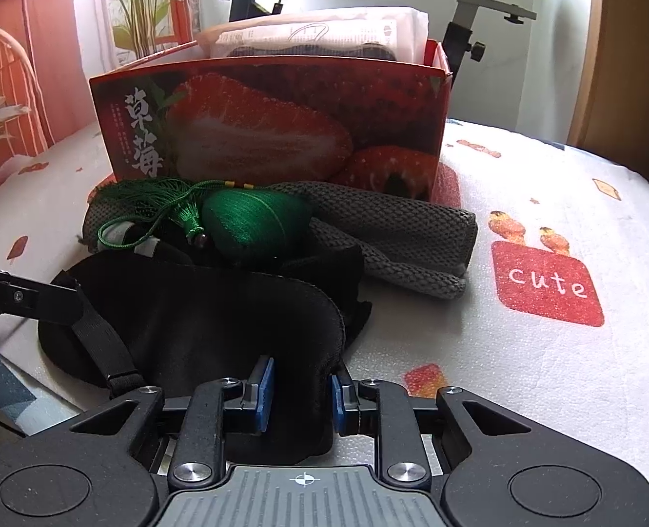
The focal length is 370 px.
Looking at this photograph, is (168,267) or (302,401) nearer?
(302,401)

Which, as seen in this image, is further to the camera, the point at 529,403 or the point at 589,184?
the point at 589,184

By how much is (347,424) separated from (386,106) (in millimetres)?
189

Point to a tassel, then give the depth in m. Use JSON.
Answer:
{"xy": [259, 222], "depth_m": 0.180}

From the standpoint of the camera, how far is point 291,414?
13.9 cm

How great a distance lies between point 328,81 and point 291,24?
0.711ft

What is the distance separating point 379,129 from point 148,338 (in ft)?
0.615

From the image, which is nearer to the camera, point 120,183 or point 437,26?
point 120,183

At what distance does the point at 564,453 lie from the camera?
0.191 feet

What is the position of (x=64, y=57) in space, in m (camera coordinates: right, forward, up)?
(-0.446, 0.438, 0.372)

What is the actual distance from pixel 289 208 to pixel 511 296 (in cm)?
15.7

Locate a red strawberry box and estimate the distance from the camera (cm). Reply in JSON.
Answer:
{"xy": [268, 124], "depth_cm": 24.2}

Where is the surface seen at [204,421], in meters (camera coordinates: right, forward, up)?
(-0.028, 0.078, -0.038)

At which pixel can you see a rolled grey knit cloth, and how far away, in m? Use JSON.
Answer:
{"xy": [395, 236], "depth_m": 0.223}

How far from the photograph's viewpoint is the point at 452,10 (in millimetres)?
879

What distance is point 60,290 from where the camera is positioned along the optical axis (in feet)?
0.511

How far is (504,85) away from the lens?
0.982 m

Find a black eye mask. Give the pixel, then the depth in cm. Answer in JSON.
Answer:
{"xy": [201, 309], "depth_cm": 17.0}

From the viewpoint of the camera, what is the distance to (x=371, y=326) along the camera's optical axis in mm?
205

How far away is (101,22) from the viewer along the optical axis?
18.94 inches

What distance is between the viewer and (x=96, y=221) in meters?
0.235
